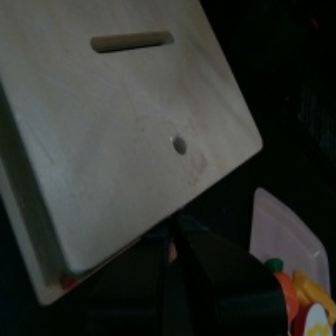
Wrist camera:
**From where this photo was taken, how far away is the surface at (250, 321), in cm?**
approximately 7.0 centimetres

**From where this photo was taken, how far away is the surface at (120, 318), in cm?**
approximately 6.9 centimetres

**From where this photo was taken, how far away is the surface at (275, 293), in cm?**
approximately 7.1 centimetres

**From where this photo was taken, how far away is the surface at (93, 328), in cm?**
approximately 6.8 centimetres

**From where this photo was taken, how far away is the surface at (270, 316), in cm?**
approximately 7.0 centimetres

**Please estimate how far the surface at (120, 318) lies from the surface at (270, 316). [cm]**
approximately 4.1 centimetres

